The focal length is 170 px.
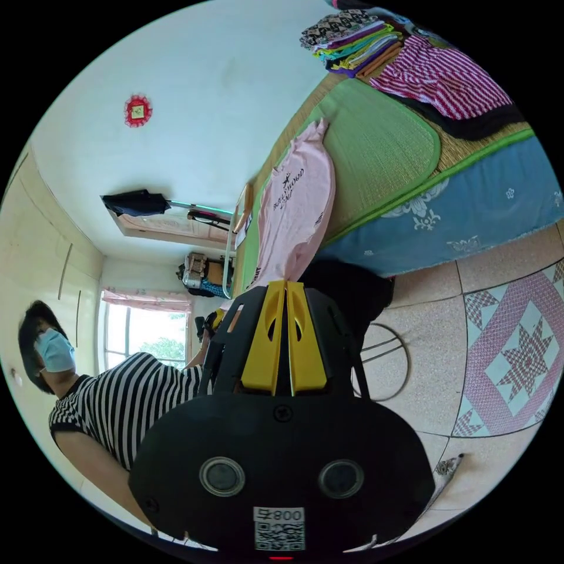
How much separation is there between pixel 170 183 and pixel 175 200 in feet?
0.93

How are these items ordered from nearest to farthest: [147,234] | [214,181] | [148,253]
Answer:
[214,181] → [147,234] → [148,253]

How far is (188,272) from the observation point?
271.4cm

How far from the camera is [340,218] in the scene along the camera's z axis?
1.333 feet

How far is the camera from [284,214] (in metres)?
0.73

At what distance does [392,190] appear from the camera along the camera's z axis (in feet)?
0.87

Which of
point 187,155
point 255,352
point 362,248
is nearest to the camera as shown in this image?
point 255,352

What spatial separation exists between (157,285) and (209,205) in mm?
2637

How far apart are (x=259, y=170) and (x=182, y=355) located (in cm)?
399.4

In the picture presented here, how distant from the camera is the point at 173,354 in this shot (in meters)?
3.19

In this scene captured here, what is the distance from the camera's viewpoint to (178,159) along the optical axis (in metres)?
1.03

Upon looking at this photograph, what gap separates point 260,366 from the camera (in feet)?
0.21

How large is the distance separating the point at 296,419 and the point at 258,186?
1.54 m

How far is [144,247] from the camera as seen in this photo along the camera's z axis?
8.256 ft

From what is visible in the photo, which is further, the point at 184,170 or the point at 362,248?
the point at 184,170

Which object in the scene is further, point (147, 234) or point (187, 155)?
point (147, 234)

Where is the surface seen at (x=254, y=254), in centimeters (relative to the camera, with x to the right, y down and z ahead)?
(-20.8, -21.6, 109.6)

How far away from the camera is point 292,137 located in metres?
0.77

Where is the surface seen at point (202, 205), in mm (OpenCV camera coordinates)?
(-992, -969, 1727)

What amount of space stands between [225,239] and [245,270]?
183.1 cm

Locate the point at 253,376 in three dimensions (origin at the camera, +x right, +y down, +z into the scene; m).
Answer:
(-0.013, 0.037, 0.061)

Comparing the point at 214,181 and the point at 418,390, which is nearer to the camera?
the point at 418,390

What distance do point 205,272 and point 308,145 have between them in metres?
2.96
